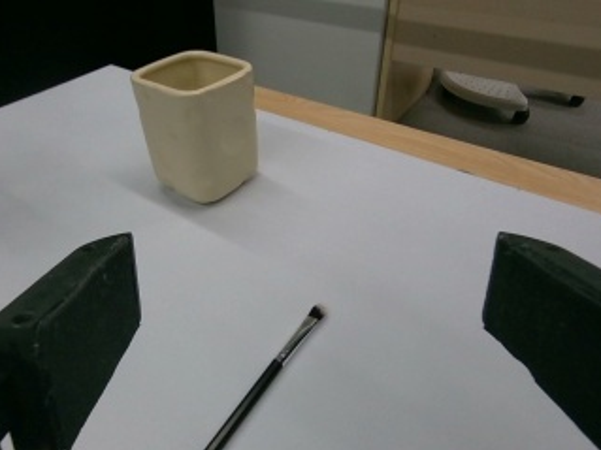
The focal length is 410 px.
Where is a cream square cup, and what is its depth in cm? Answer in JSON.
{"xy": [204, 127], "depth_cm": 31.5}
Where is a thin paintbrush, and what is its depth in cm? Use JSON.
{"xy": [257, 390], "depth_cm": 23.6}
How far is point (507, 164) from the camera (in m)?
0.439
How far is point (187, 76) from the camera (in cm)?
37.2
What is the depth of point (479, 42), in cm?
125.8
